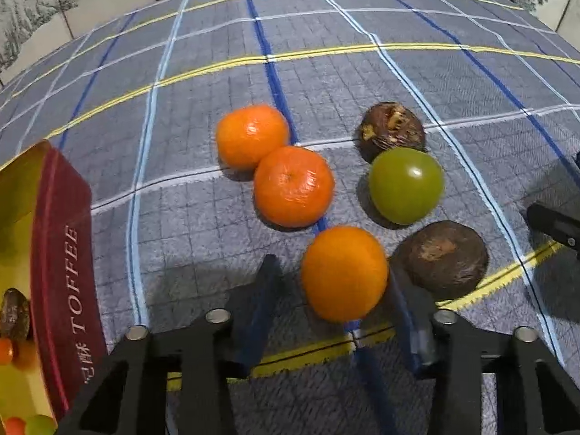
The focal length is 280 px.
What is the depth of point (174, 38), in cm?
25.5
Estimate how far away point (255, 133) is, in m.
0.131
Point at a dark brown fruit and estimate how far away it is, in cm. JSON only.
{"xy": [444, 258], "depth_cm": 10.6}
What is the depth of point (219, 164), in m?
0.157
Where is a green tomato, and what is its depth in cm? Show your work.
Location: (406, 179)
Edges: (406, 147), (406, 224)
Size in pixels = 224 - 147 = 77 px
Physical size ≈ 3.5 cm
Distance = focal length * physical size / size in pixels = 280 * 3.5 / 77 = 12.7 cm
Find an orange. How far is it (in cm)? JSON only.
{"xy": [345, 264], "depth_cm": 9.7}
